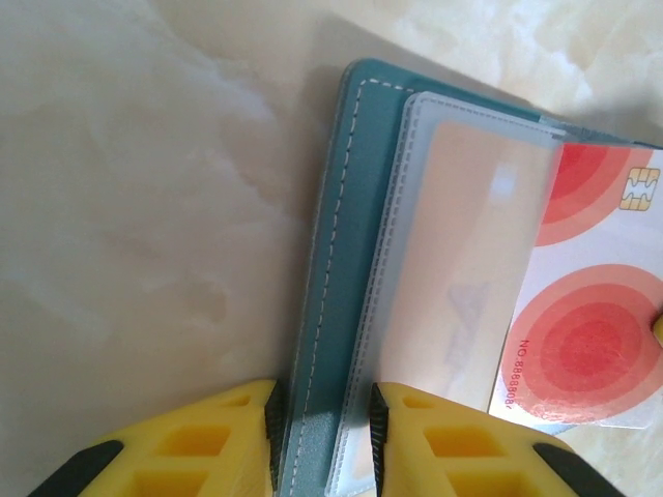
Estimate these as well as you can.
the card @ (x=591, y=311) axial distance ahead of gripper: 26 millimeters
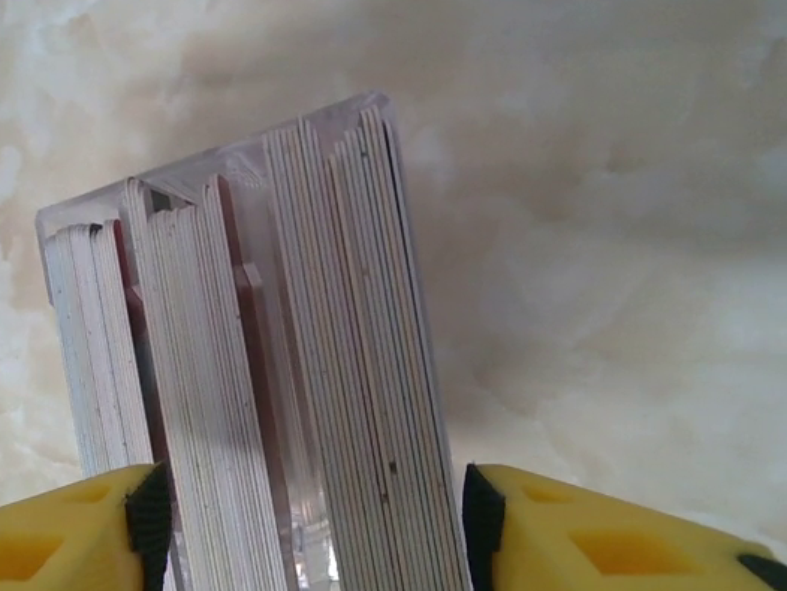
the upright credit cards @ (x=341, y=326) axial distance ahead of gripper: 12 millimeters
